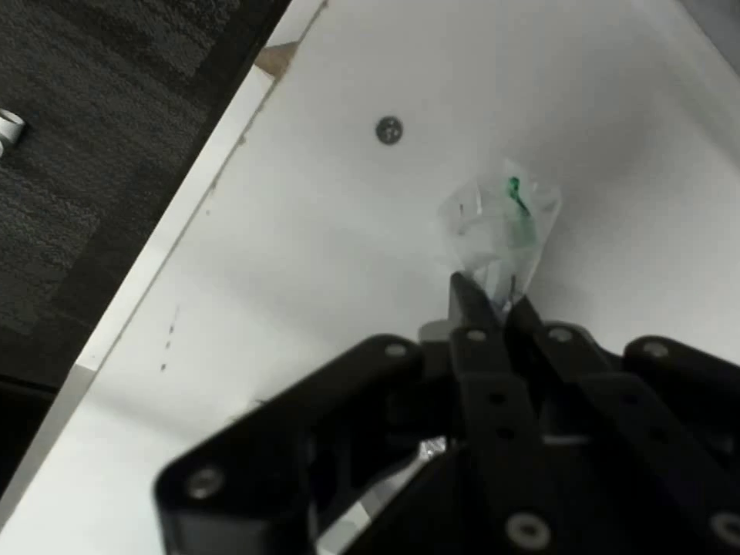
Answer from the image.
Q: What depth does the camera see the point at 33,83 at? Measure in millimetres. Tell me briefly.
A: The point at 33,83 appears at a camera distance of 791 millimetres.
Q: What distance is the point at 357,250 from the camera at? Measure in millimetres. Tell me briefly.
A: The camera is separated from the point at 357,250 by 173 millimetres.
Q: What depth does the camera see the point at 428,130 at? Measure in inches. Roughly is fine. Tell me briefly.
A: The camera sees the point at 428,130 at a depth of 6 inches.
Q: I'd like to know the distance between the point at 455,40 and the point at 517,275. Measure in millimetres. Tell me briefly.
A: Measured point to point, the point at 455,40 and the point at 517,275 are 70 millimetres apart.
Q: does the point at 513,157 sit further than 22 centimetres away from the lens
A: no
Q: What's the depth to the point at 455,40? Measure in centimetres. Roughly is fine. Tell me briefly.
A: The point at 455,40 is at a depth of 16 centimetres.
